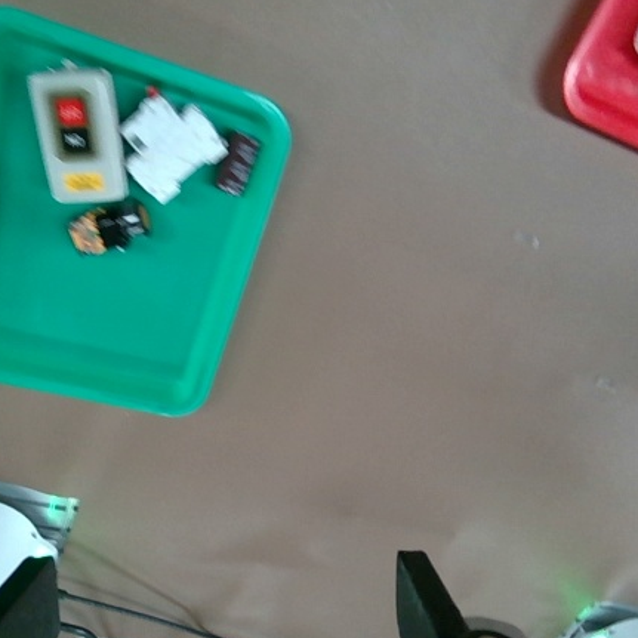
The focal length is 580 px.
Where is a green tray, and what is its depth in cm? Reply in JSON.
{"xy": [119, 329], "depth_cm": 58.7}
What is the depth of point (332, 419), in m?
0.682
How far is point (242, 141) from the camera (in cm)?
48.8
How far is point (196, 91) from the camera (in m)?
0.472
